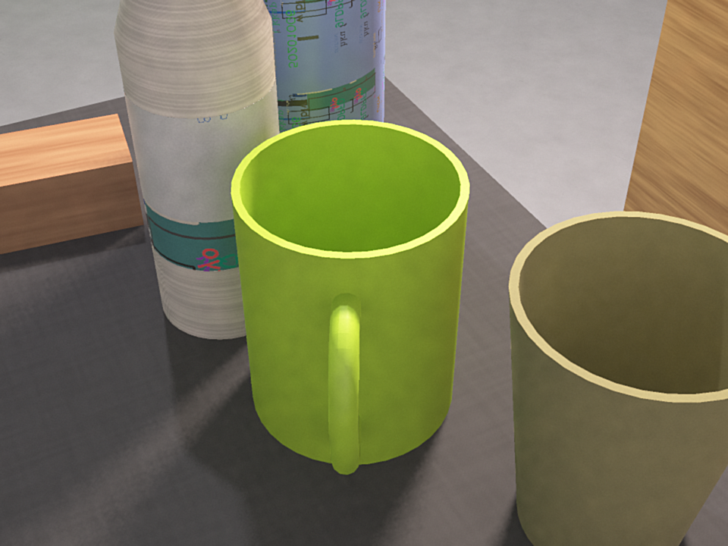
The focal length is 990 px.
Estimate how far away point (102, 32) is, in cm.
211.8
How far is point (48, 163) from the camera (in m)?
0.483
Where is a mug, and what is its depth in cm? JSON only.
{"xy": [383, 290], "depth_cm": 33.4}
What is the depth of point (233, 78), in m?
0.366
